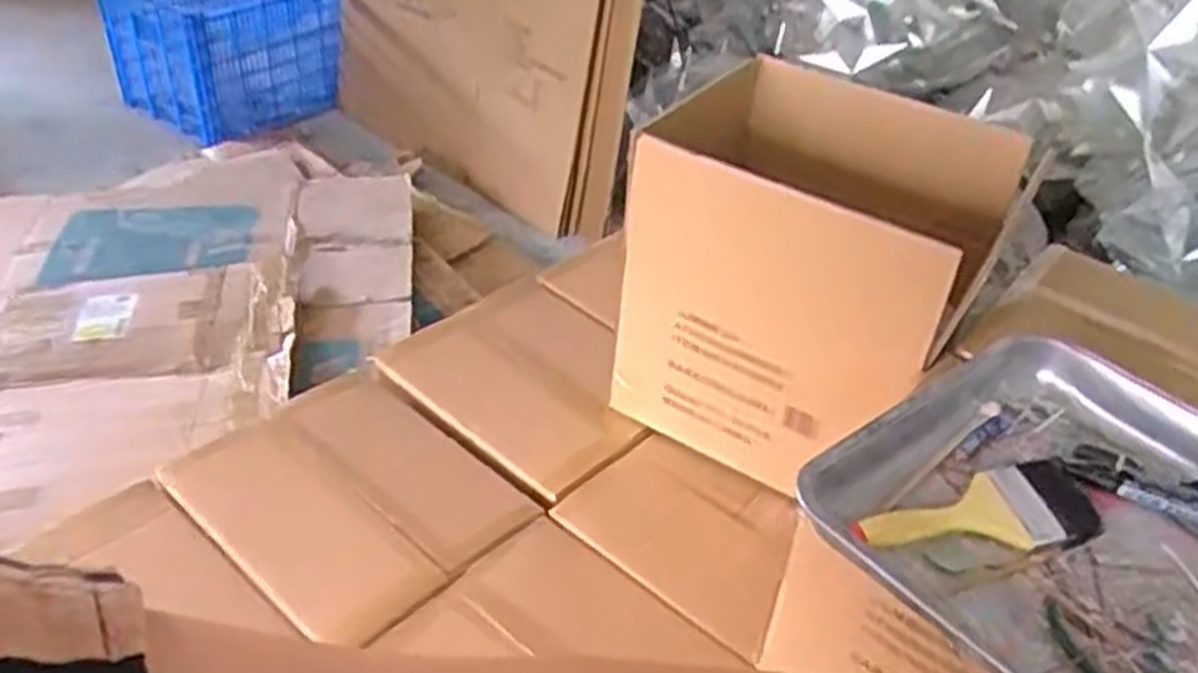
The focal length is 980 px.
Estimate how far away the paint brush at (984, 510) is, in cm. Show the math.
Edges: (853, 528), (1094, 505)
Physical size parallel to the image plane: about 17.7 cm
Apparent size = sqrt((1094 - 853)^2 + (528 - 505)^2) = 242 px
Depth = focal length * physical size / apparent size = 980 * 17.7 / 242 = 71.7 cm
